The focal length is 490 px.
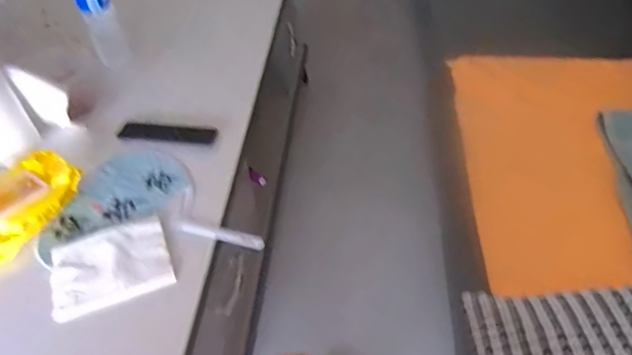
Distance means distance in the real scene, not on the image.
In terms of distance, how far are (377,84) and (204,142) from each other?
42.07 inches

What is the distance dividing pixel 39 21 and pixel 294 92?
62.1cm

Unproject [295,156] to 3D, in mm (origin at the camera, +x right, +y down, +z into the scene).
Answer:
(-54, -55, 1303)

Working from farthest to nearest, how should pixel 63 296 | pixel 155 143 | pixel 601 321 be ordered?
pixel 155 143, pixel 63 296, pixel 601 321

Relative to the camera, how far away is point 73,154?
32.42 inches

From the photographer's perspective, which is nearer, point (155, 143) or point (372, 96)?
point (155, 143)

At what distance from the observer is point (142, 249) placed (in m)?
0.621

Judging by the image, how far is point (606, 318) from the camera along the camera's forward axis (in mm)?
461

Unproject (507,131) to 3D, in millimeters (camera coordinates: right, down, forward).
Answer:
(354, -86, 923)

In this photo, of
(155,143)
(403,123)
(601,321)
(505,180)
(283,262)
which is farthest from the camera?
(403,123)

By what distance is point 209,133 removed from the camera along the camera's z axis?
2.527 feet

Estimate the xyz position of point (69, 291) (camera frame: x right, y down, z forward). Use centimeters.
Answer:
(-29.5, 13.6, 57.2)

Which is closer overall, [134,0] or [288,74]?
[134,0]

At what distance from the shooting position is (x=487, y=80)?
3.337 feet

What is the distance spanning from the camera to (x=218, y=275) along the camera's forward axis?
0.790 meters

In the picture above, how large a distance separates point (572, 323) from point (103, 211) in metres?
0.588

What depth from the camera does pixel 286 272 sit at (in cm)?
107.7

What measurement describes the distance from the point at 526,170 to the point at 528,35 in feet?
2.557

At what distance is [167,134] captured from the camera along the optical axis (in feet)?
2.465

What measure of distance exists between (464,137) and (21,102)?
0.772m

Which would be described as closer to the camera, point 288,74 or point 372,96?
point 288,74

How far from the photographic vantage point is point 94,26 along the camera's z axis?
0.852m

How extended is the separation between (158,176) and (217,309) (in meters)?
0.227
